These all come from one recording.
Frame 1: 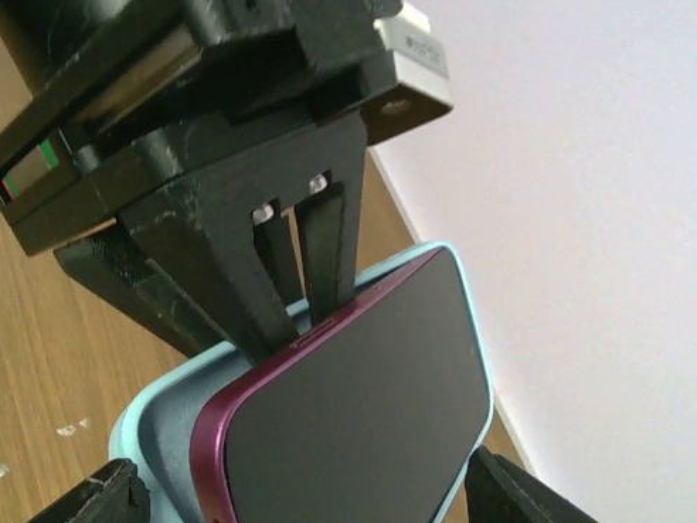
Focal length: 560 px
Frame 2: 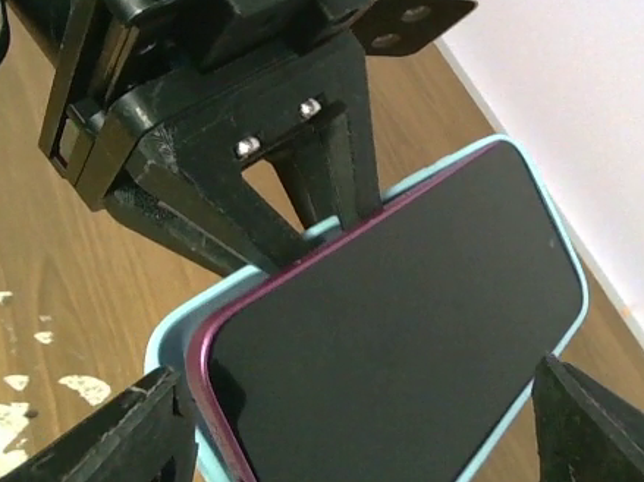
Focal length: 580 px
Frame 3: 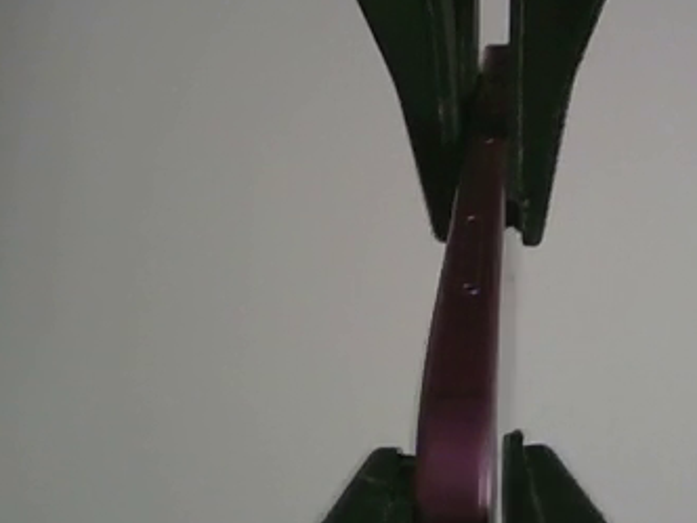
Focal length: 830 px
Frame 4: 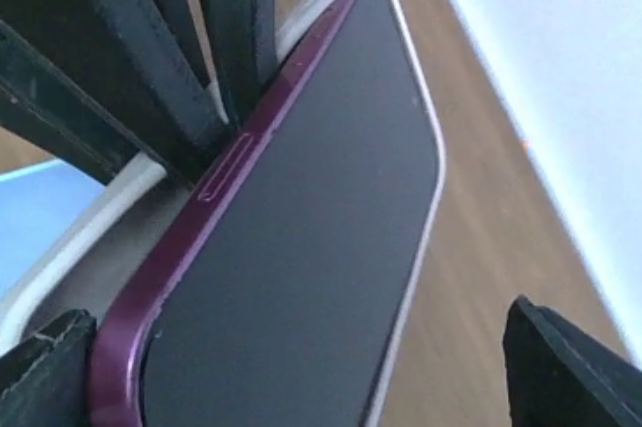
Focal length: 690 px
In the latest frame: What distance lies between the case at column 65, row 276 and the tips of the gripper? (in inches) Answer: 1.4 in
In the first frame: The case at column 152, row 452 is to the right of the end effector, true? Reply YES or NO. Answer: NO
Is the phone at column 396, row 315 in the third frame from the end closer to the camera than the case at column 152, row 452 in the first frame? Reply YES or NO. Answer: NO
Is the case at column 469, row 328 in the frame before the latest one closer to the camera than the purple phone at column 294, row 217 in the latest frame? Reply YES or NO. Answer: YES
